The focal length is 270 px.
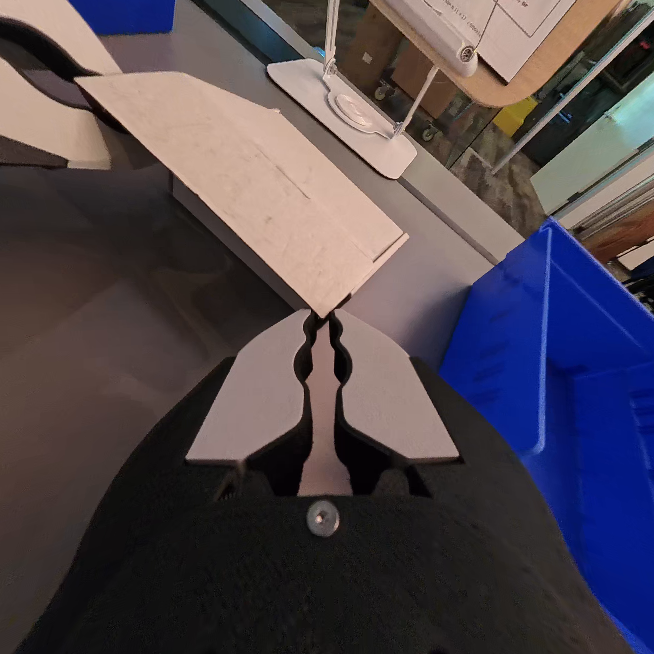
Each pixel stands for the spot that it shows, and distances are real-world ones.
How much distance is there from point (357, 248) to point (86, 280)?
0.157 m

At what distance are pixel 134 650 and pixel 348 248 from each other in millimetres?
149

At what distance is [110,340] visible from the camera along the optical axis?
150 mm

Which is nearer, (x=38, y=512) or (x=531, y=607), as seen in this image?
(x=531, y=607)

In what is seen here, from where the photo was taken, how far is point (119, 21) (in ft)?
0.833

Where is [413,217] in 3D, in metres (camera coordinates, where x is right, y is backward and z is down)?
(0.116, -0.367, -0.146)

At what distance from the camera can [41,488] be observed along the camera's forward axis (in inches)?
4.54

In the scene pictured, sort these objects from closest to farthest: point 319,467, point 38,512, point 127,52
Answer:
1. point 38,512
2. point 319,467
3. point 127,52

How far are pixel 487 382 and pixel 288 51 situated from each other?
21.58 inches

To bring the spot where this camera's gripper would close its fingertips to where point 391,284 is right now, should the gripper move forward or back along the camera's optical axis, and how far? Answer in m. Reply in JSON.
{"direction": "forward", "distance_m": 0.137}

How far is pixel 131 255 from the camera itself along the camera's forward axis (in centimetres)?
17.6

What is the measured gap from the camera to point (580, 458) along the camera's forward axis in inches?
11.24

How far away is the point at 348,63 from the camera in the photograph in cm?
256.8

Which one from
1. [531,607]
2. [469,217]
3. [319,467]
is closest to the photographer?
[531,607]

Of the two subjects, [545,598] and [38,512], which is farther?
[38,512]

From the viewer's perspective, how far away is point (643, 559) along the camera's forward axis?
0.679 feet

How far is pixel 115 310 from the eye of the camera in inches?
6.20

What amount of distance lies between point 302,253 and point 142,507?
0.112 meters

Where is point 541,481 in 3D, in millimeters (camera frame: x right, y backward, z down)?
(195, -249, 140)

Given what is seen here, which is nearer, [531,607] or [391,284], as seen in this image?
[531,607]

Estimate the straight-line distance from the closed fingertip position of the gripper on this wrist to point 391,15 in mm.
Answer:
336

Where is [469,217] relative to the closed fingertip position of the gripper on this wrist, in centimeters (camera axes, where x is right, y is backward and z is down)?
(23.8, -30.9, -17.5)

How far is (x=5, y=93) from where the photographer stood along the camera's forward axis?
0.100 m

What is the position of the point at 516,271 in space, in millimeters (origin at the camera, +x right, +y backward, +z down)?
(178, -257, -52)

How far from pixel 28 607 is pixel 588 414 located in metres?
0.460

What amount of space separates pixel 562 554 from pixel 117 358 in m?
0.185

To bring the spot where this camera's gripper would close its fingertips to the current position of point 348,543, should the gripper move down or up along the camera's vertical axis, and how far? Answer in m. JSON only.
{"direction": "down", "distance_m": 0.044}
